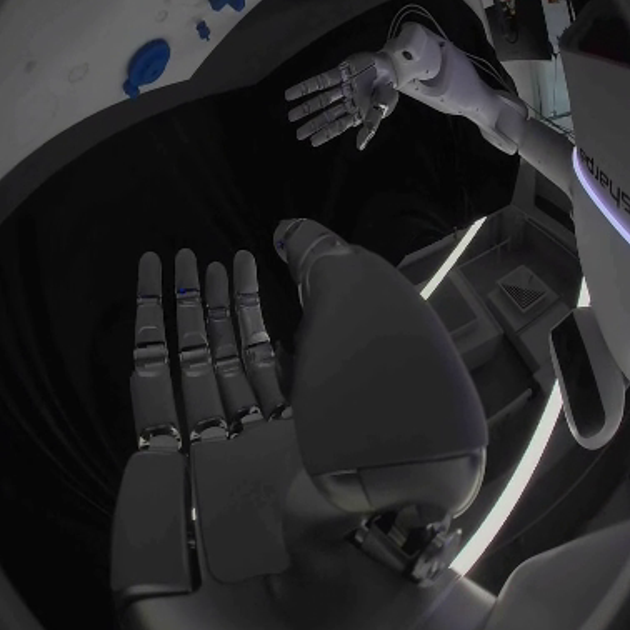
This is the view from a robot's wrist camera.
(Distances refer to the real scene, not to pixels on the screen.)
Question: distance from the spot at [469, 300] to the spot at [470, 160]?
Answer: 177.9 centimetres.

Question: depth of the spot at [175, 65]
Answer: 21.4 centimetres.

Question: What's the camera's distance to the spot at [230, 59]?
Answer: 31.4 centimetres.

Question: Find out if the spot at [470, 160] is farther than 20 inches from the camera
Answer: Yes.

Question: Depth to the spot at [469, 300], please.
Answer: 242.2 centimetres.

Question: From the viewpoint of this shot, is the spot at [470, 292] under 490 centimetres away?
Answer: Yes.

